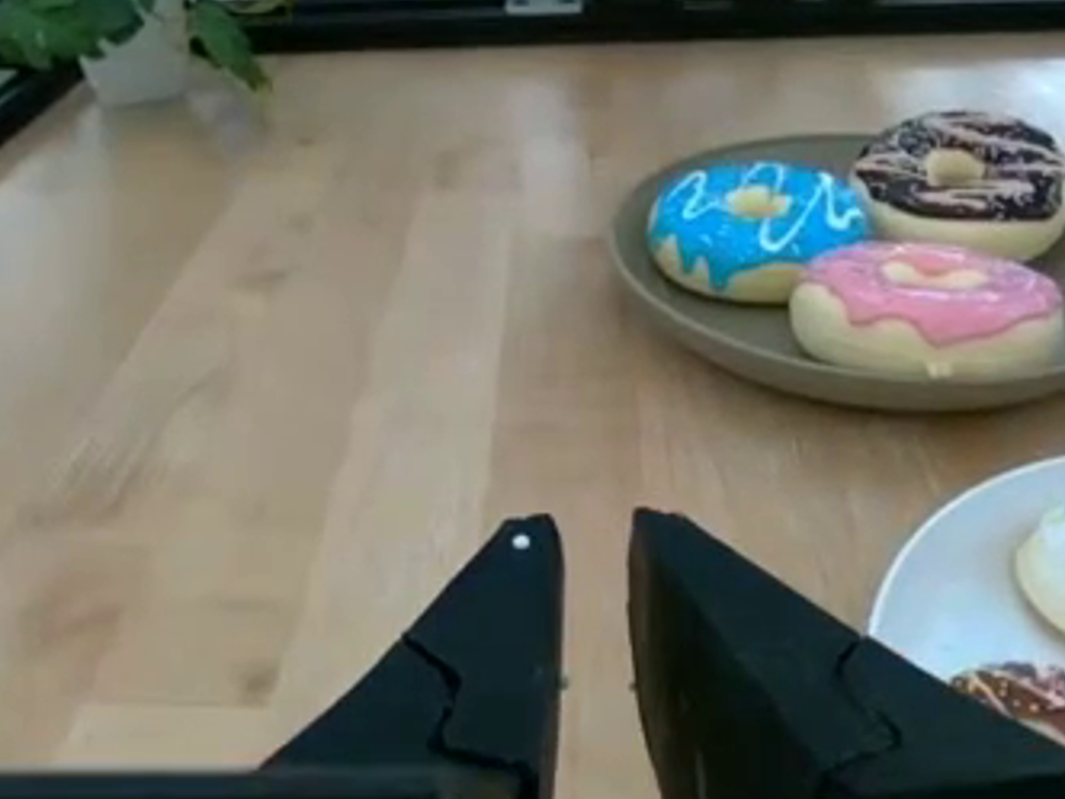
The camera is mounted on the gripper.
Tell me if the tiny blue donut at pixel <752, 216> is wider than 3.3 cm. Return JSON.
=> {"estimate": true}
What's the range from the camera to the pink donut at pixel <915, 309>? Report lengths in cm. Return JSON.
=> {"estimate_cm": 31.7}
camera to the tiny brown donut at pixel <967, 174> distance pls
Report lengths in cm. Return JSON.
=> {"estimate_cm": 39.9}
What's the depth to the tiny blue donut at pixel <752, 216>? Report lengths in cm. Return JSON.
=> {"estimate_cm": 39.6}
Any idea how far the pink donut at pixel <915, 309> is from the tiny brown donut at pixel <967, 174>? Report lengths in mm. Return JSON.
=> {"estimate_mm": 113}
